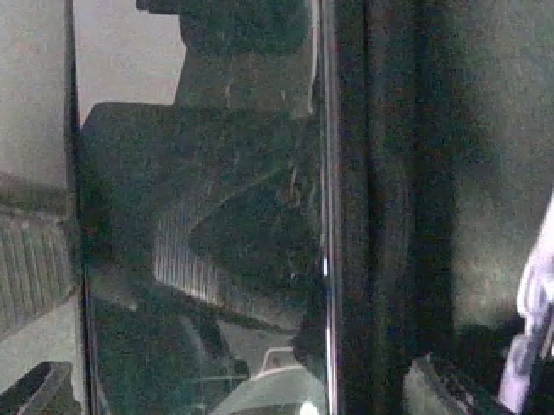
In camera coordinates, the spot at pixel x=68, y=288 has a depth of 12.8 centimeters.
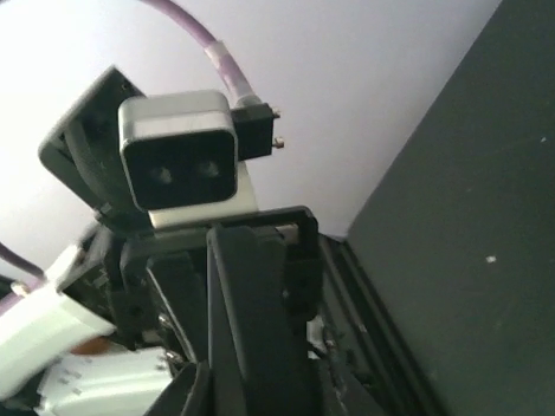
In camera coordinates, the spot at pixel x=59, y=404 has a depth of 39.3 centimeters.
